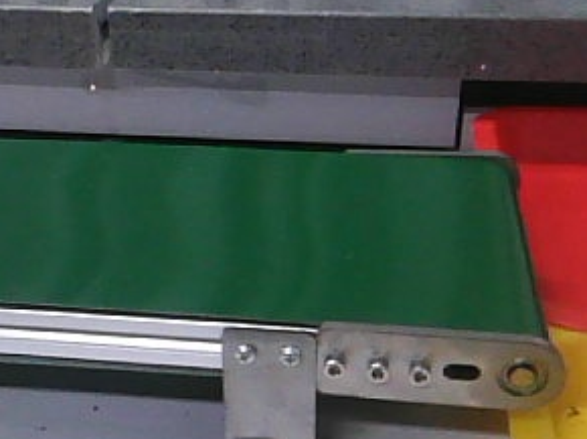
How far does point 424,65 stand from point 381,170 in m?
0.17

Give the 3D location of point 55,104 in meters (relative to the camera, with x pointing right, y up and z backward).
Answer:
(-0.160, 0.078, -0.665)

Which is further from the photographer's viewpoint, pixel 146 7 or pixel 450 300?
pixel 146 7

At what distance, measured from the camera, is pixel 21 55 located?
2.084 ft

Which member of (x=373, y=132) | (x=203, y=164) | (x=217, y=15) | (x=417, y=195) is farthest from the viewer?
(x=373, y=132)

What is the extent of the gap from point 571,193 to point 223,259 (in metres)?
0.29

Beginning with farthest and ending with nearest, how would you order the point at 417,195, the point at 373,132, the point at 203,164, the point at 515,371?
the point at 373,132 > the point at 203,164 > the point at 417,195 > the point at 515,371

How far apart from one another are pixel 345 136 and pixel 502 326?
333 mm

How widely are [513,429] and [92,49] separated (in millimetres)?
387

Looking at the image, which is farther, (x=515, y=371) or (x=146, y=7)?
(x=146, y=7)

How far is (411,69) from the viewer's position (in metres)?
0.61

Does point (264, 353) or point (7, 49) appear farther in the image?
point (7, 49)

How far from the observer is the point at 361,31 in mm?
602

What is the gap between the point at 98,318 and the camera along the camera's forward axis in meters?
0.35

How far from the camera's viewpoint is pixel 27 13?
62.0 cm

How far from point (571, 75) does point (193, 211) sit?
284mm

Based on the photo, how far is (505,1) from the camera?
624 millimetres

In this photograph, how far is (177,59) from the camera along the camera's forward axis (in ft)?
2.05

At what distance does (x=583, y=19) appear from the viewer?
23.05 inches

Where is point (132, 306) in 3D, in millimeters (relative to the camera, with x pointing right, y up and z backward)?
(-57, -31, -349)

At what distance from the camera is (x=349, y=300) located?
0.35 m

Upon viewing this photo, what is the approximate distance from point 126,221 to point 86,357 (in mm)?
75

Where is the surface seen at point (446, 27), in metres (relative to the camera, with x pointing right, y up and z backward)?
(0.088, 0.112, -0.594)
